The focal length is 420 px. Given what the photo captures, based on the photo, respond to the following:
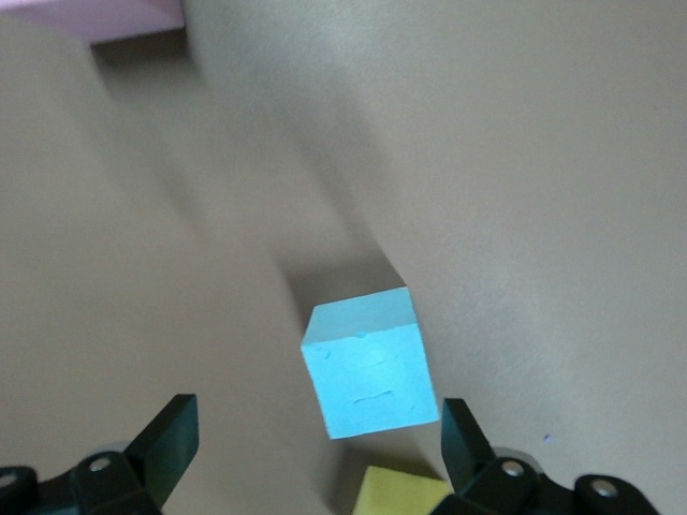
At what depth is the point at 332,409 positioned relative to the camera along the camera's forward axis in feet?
0.73

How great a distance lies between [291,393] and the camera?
0.951ft

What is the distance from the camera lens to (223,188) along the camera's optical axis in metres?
0.25

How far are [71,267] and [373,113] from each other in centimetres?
22.0

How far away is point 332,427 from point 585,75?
0.776ft

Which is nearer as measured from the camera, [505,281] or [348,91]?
[348,91]

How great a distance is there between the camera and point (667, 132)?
0.23m

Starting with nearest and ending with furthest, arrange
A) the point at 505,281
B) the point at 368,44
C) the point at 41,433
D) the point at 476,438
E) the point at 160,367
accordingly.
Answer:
the point at 476,438
the point at 368,44
the point at 505,281
the point at 160,367
the point at 41,433

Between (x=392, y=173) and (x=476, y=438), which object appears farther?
(x=392, y=173)

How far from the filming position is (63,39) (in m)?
0.24

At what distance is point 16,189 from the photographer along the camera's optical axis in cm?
26.2

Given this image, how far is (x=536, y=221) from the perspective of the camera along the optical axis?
24.7 cm

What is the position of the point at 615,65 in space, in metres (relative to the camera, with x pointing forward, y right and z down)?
(0.222, 0.145, -0.106)

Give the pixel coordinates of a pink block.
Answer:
[106,14]

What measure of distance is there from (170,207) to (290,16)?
13.2cm

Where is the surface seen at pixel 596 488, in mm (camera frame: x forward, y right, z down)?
(96, 58, 53)

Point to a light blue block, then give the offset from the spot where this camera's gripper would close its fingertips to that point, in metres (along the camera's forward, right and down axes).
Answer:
[365,365], offset (0.051, 0.020, -0.009)

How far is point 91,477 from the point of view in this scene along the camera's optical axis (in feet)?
0.32

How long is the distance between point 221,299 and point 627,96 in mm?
268
